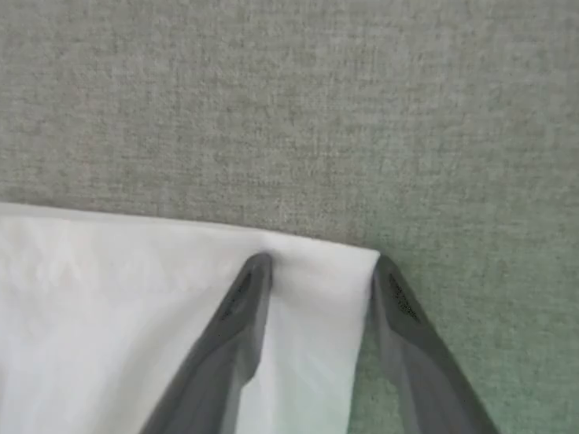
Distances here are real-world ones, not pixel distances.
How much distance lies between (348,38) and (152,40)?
4.6cm

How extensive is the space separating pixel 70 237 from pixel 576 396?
0.130m

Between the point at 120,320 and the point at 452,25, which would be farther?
the point at 120,320

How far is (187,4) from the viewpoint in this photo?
9.0cm

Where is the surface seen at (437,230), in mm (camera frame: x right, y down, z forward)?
(34, 3, 85)

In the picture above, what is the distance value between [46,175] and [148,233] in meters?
0.030

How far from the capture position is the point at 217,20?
9.0 centimetres

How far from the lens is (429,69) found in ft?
0.265

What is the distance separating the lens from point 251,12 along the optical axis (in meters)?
0.088

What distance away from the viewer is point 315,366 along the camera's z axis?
0.097 meters

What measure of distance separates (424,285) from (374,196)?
0.024 m

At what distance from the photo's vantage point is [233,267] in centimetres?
9.7

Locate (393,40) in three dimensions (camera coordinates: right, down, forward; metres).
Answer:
(0.023, -0.039, 0.083)

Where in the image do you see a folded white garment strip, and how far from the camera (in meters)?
[95,288], 0.103 meters

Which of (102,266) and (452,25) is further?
(102,266)

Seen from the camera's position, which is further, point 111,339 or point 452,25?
point 111,339

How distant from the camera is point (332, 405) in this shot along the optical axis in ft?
0.312

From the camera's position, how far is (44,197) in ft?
0.334
